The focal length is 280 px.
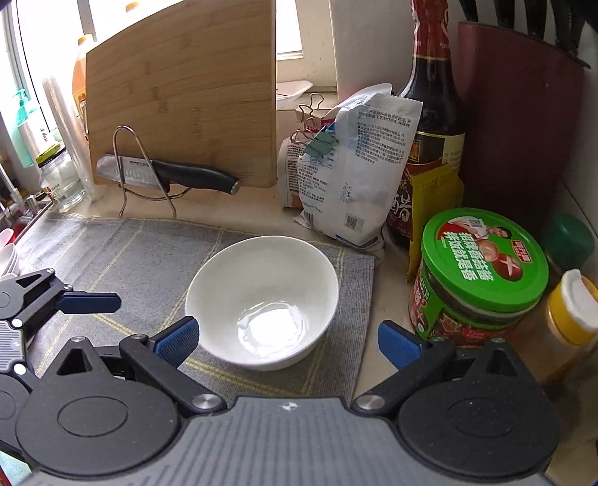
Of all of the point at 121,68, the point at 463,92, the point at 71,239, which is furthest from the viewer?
the point at 71,239

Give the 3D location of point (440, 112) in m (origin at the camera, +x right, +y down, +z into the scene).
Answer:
(0.114, -0.108, 0.168)

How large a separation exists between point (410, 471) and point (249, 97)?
0.304 meters

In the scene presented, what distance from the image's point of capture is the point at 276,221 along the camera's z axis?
1.082 feet

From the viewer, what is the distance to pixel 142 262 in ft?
1.020

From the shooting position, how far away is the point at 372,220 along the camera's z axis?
9.47 inches

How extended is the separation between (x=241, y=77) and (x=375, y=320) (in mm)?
271

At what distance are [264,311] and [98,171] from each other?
38.7 centimetres

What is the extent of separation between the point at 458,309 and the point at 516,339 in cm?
6.2

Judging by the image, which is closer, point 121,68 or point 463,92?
point 463,92

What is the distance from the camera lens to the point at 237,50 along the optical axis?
0.230 metres

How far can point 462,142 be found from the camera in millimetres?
182

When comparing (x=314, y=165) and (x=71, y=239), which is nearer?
(x=314, y=165)

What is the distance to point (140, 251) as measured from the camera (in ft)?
1.069

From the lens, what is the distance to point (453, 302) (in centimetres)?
15.0

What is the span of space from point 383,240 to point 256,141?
16.5 centimetres

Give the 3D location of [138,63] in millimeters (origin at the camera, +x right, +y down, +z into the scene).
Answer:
(-205, -262, 269)

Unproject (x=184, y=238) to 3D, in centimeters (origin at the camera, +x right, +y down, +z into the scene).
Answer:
(-13.0, -2.1, 32.8)

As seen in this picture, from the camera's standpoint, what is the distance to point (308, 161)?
10.29 inches

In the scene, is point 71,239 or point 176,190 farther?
point 71,239

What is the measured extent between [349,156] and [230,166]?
0.135m

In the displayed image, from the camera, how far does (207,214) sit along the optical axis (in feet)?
1.180

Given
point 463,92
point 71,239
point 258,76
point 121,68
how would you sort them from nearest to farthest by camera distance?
point 463,92, point 258,76, point 121,68, point 71,239
